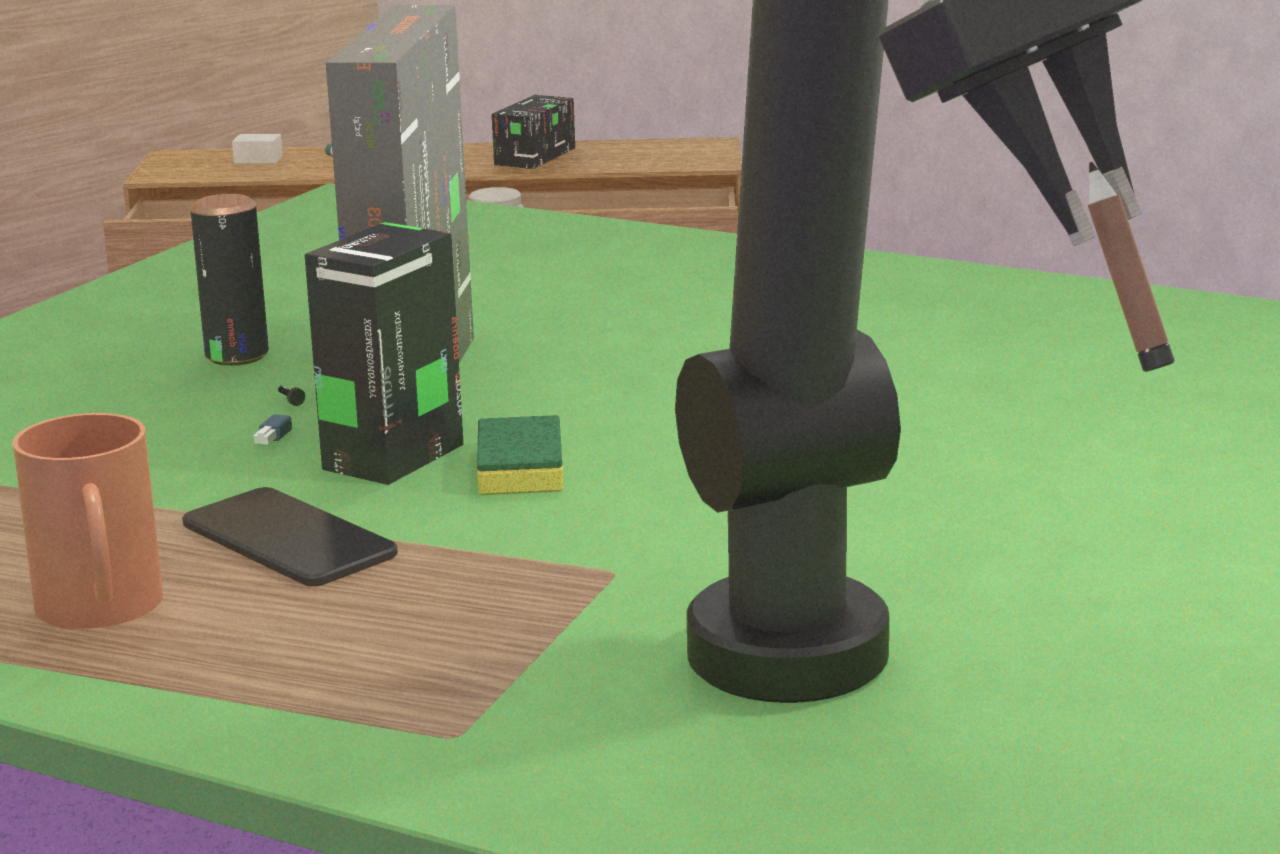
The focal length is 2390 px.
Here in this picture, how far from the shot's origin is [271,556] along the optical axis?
1582 mm

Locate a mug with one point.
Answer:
(88, 520)

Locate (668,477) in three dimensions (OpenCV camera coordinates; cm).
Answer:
(2.0, 3.6, 171.5)

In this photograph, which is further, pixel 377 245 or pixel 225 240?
pixel 225 240

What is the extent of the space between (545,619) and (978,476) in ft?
1.218

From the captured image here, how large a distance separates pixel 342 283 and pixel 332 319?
0.031m

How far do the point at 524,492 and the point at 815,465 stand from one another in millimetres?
391

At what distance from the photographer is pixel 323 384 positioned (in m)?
1.718

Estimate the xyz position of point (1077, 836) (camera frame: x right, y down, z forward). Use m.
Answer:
(0.226, 0.212, 1.237)

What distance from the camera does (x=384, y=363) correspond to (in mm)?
1686

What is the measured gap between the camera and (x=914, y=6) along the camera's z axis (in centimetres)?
420.5

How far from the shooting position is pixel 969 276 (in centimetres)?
214.2

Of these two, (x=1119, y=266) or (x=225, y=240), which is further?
(x=225, y=240)

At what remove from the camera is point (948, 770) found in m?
1.305

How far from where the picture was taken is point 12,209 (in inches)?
189.19

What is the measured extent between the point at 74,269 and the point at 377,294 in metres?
3.426

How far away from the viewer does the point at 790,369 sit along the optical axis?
1.327 meters

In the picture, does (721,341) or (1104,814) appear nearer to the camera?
(1104,814)

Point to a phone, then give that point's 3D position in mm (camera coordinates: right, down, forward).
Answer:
(290, 536), at (-236, 74, 1613)
